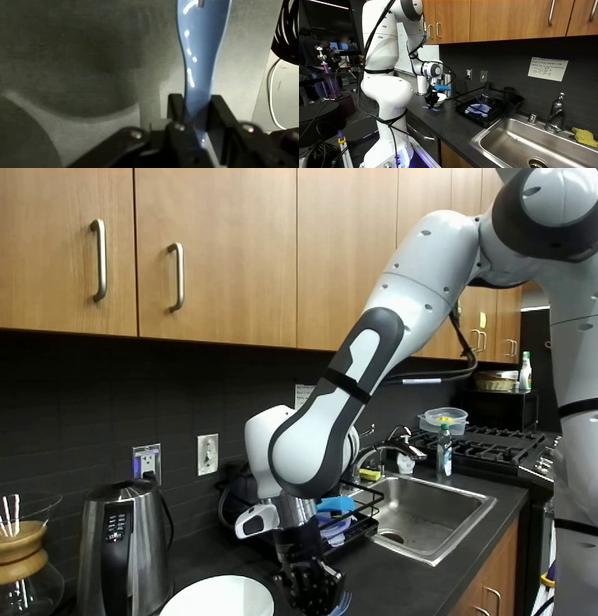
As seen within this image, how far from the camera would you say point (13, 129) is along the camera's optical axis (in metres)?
0.191

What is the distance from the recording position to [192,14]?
15.2 cm

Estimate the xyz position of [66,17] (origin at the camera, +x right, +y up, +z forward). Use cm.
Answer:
(-4.9, 4.0, 18.1)

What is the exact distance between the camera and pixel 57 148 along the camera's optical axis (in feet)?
0.671

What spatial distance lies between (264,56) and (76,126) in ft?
0.490

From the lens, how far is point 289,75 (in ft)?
4.697

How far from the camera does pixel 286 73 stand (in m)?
1.419

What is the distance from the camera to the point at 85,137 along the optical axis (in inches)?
8.23

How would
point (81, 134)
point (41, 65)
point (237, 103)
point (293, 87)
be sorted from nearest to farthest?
point (41, 65), point (81, 134), point (237, 103), point (293, 87)

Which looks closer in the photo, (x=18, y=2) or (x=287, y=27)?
(x=18, y=2)

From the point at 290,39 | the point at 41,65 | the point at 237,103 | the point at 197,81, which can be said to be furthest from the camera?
the point at 290,39

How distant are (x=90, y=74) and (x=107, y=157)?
9.9 centimetres

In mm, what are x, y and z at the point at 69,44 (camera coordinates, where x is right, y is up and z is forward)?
(-49, 24, 186)

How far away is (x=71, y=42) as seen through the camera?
0.186 metres

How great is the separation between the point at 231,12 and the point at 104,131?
0.400 feet

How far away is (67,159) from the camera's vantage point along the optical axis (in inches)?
8.26

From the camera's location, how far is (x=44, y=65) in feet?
0.606

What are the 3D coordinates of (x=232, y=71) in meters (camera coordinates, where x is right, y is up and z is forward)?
(0.062, 0.009, 0.232)

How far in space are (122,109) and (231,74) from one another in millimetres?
87

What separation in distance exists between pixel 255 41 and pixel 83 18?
12.8 cm

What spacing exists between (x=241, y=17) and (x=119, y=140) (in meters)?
0.147

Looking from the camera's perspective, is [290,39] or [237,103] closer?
[237,103]

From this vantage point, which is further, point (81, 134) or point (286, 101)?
point (286, 101)
